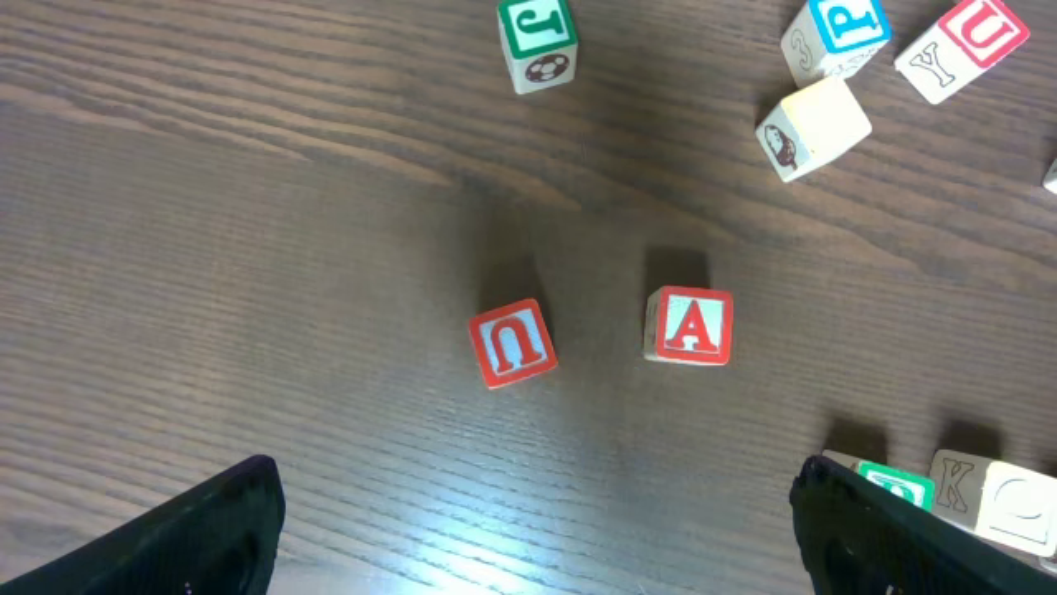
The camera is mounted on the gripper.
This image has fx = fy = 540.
how wide the block seen at [507, 329] is?
[1] 3 cm
[2] 6 cm
1
Please report the distance between the lens and the blue-lettered cube seen at [838, 32].
[1] 51 cm
[2] 5 cm
[3] 23 cm
[4] 11 cm
3
Find the distance between the block seen at [507, 329] and the camera.
[1] 22 cm
[2] 10 cm
[3] 32 cm
[4] 15 cm
1
